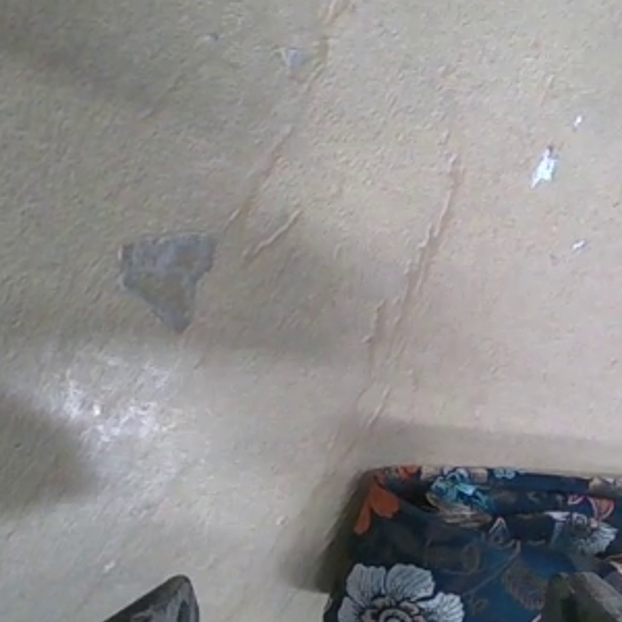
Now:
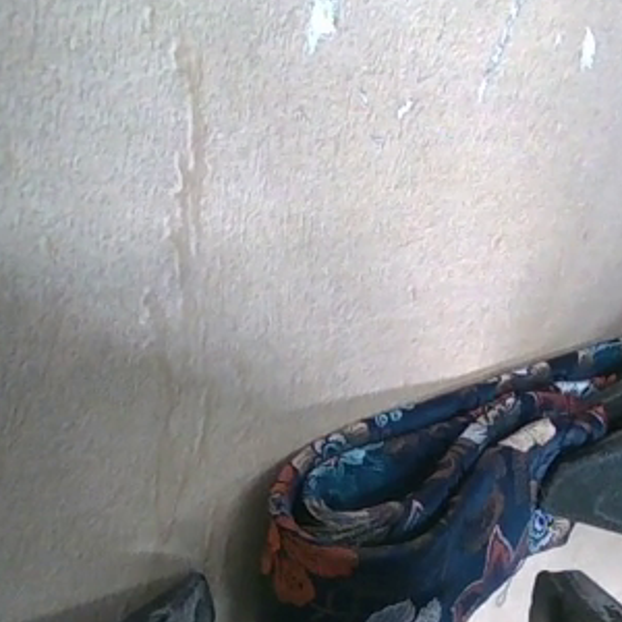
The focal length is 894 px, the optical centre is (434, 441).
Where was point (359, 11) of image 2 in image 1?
[568, 171]
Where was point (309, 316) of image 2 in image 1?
[471, 363]
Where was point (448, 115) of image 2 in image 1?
[606, 259]
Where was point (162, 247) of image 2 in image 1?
[400, 279]
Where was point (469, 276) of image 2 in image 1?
[586, 380]
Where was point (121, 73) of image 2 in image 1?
[418, 164]
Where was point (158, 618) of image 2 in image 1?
on the gripper
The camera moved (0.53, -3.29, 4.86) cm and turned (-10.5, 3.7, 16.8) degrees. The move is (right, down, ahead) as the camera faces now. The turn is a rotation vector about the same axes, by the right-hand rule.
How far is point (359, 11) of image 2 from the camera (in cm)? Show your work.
Match in image 1: (568, 171)
Lens distortion: small
With the camera's turn undone = (568, 171) rotated by (10.5, -3.7, -16.8) degrees = (404, -38)
Shift in y = -38 - 11 = -49 px
Pixels from centre = -38 - 441 = -479 px
Depth = (focal length * move down - pixels from centre * move ahead) / shift = (894 * (-3.29) - (-479) * 4.86) / (-49) = (-2941.26 - (-2327.94)) / (-49) = -613.32 / (-49) = 12.5 cm
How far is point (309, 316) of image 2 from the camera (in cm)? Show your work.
Match in image 1: (471, 363)
Lens distortion: small
With the camera's turn undone = (471, 363) rotated by (10.5, -3.7, -16.8) degrees = (365, 196)
Shift in y = 196 - 316 = -120 px
Pixels from centre = 196 - 441 = -245 px
Depth = (focal length * move down - pixels from centre * move ahead) / shift = (894 * (-3.29) - (-245) * 4.86) / (-120) = (-2941.26 - (-1190.7)) / (-120) = -1750.56 / (-120) = 14.6 cm
